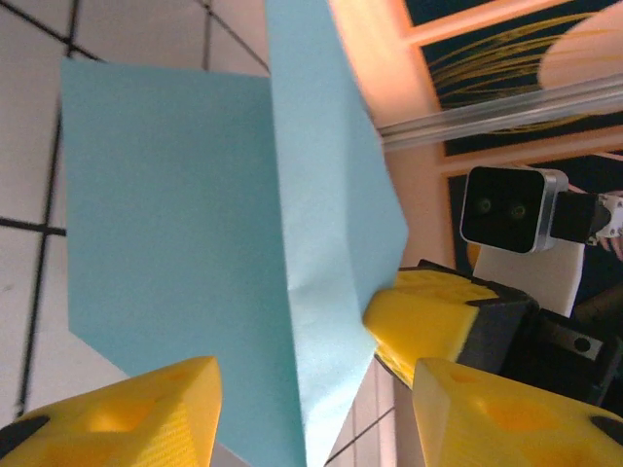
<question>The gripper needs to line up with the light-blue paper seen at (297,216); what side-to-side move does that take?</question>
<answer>0.005 metres left, roughly.</answer>
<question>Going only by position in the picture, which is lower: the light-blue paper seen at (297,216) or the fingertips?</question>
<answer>The fingertips are lower in the picture.</answer>
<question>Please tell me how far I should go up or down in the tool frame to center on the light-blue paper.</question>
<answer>0.025 metres up relative to the gripper axis.</answer>
